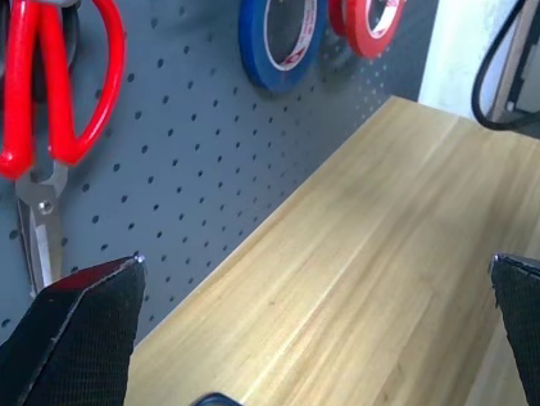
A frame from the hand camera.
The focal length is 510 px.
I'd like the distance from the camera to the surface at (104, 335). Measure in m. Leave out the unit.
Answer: 0.080
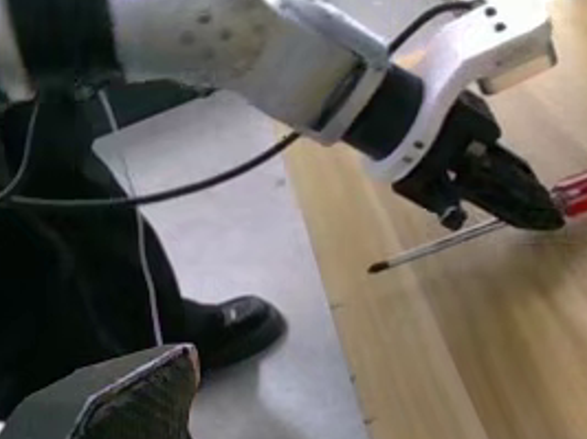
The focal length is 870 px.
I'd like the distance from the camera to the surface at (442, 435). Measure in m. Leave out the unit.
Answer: 0.387
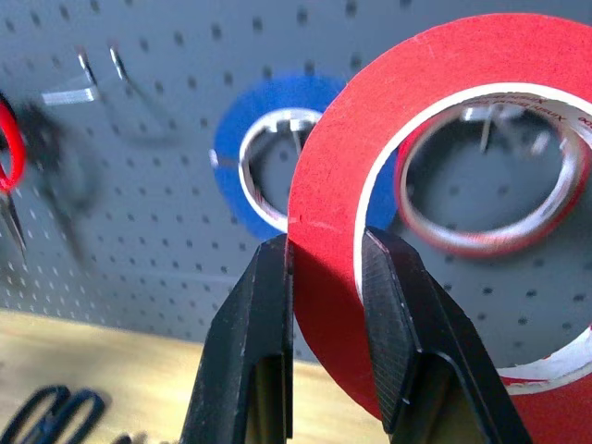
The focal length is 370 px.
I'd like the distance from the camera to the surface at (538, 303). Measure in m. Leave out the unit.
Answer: 0.228
